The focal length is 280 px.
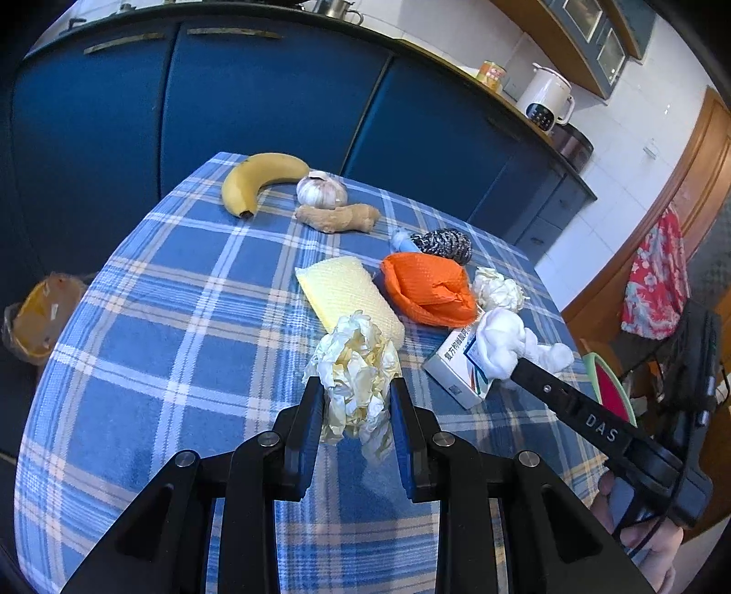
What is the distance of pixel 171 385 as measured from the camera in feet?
0.417

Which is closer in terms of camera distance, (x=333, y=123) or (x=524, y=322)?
(x=524, y=322)

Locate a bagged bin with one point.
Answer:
(39,315)

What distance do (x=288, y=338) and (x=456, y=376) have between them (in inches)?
4.56

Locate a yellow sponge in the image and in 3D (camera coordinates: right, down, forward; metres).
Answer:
[343,287], at (-0.011, -0.017, 0.193)

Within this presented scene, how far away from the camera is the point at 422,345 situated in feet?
0.709

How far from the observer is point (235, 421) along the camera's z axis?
131 mm

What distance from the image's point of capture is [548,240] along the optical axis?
45.17 inches

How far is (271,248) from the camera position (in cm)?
22.6

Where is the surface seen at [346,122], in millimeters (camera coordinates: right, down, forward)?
(-24, -364, 455)

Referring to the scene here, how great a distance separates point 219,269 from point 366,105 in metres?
0.454

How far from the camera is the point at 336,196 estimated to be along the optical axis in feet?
0.895

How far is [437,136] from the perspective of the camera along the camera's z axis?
1.769 ft

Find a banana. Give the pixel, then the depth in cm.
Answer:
(256,180), 25.3 cm

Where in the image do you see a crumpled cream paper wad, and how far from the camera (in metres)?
[357,366], 0.107 metres

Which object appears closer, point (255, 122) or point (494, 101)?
point (255, 122)

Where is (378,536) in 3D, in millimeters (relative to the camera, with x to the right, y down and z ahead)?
(10, 118, 114)

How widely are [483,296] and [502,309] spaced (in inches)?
1.91

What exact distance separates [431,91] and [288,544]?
26.92 inches

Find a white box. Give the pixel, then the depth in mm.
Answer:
(457, 370), 185 mm

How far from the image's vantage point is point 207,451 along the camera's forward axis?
0.114 metres

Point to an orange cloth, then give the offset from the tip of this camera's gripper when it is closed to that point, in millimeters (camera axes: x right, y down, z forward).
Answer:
(430, 287), offset (49, -52, 60)

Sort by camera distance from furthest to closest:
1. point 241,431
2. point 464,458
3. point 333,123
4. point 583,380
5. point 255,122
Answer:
point 333,123 > point 255,122 > point 583,380 > point 241,431 > point 464,458
